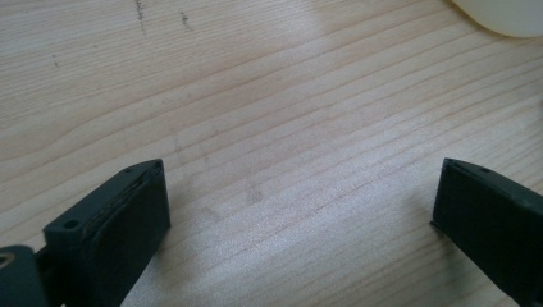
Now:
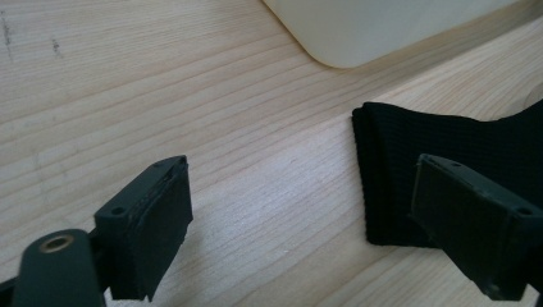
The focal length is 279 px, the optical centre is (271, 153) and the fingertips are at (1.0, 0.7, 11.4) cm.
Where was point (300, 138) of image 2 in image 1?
[479, 127]
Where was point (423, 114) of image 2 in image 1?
out of view
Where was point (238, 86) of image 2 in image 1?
[390, 61]
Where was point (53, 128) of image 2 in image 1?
[189, 106]
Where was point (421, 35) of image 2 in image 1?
out of view
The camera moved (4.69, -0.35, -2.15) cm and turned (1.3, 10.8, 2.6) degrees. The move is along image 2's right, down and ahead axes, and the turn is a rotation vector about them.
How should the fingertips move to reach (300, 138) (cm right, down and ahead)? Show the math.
In image 1: (479, 127)
Lens distortion: small
Corrected for the turn = (479, 127) rotated by (-1.3, -10.8, -2.6) degrees = (405, 129)
Parallax in x = 405 − 300 = 105 px
Pixels from centre = 405 − 271 = 134 px
Depth = (focal length × move right − pixels from centre × move ahead) / parallax = (279 × 4.69 − 134 × (-2.15)) / 105 = (1308.51 − (-288.1)) / 105 = 1596.61 / 105 = 15.2 cm
Right of the camera = (x − centre x) × depth / focal length = (300 − 271) × 15.2 / 279 = 1.6 cm
Down from the camera = (y − centre y) × depth / focal length = (138 − 153) × 15.2 / 279 = -0.8 cm
Offset = (right, down, depth) − fingertips = (1.6, -0.8, 15.2) − (1.0, 0.7, 11.4) = (0.6, -1.5, 3.8) cm
Would closing now pinch that exact spot? no
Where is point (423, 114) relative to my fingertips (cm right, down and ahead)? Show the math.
In image 1: out of view, so can't triangulate
Estimated depth ≈ 15.4 cm
Right of the camera = (x − centre x) × depth / focal length = (423 − 271) × 15.4 / 279 = 8.4 cm
Down from the camera = (y − centre y) × depth / focal length = (114 − 153) × 15.4 / 279 = -2.2 cm
Offset = (right, down, depth) − fingertips = (8.4, -2.2, 15.4) − (1.0, 0.7, 11.4) = (7.4, -2.9, 4.0) cm
Would closing now pinch that exact spot? no
